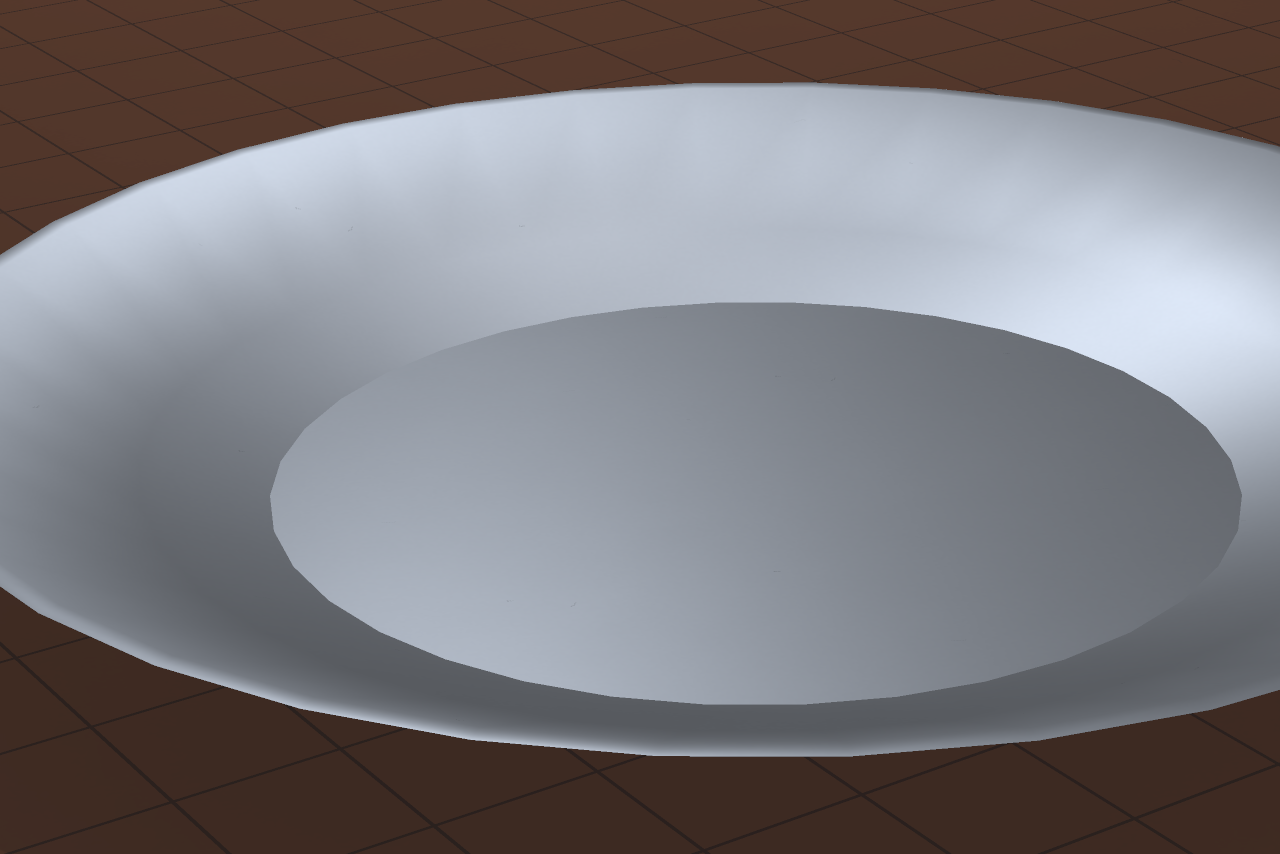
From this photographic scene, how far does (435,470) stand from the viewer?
48.6 centimetres

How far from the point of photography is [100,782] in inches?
16.25

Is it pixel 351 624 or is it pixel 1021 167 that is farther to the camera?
pixel 1021 167

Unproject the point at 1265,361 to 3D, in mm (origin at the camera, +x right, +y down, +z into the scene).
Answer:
(92, -10, 506)

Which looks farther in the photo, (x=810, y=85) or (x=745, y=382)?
(x=810, y=85)

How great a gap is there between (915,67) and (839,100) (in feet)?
0.317

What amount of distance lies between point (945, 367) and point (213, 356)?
110 millimetres

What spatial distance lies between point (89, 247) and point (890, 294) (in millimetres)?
126

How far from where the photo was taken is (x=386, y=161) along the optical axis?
55.9cm

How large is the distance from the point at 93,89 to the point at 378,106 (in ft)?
0.190

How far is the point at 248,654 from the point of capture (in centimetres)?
40.6

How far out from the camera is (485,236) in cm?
55.2

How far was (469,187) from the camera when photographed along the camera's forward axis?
559 mm

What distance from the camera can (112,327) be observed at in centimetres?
50.5

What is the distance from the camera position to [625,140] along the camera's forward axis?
57.1 centimetres

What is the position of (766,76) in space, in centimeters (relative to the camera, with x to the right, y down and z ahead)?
(2.5, -6.8, 66.6)

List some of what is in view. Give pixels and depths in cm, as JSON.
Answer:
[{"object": "plate", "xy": [670, 419], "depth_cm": 50.1}]

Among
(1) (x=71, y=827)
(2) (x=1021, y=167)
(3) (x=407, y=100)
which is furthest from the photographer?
(3) (x=407, y=100)
